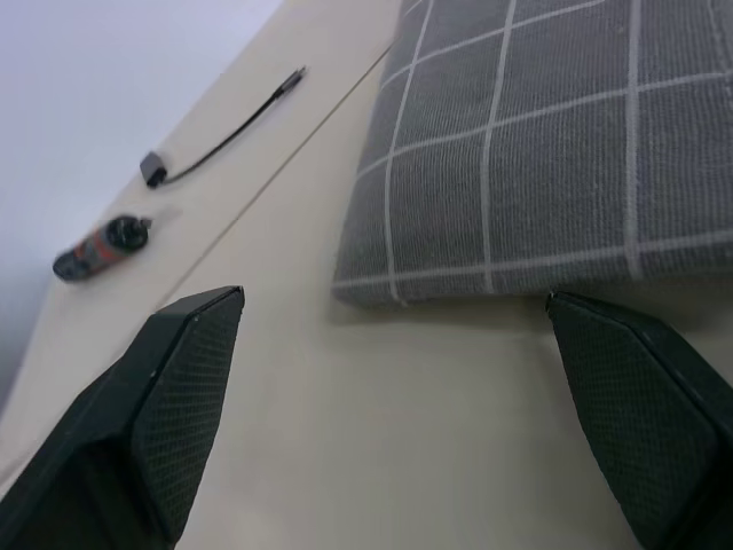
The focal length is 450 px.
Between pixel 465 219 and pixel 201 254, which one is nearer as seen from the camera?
pixel 465 219

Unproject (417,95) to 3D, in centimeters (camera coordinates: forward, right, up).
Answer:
(14.3, 1.6, 5.8)

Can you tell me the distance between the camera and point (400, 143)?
135 mm

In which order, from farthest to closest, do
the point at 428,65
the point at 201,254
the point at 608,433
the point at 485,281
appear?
1. the point at 201,254
2. the point at 428,65
3. the point at 485,281
4. the point at 608,433

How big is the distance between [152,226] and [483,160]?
1.077 feet

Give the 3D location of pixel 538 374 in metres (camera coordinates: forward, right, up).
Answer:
(0.102, 0.039, -0.022)

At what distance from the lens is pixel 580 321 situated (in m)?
0.086

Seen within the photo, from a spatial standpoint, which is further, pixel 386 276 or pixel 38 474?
pixel 386 276

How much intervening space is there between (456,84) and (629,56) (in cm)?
4.7

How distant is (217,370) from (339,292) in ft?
0.203

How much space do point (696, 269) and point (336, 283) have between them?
9.4 cm

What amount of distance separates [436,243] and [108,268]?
35.9 centimetres

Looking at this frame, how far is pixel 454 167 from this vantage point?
116 mm

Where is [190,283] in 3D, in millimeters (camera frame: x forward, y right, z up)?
(261, -102, -4)

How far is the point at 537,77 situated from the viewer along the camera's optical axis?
11.3cm

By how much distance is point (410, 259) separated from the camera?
12.1 cm

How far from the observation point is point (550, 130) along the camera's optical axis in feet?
0.340

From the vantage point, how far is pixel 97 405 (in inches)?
2.31

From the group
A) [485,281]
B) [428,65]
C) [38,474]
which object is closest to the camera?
[38,474]

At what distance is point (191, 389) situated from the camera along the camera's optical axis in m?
0.071

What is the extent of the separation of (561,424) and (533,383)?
0.46 inches

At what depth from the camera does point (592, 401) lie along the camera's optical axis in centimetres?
8.2

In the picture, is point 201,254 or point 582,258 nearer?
point 582,258
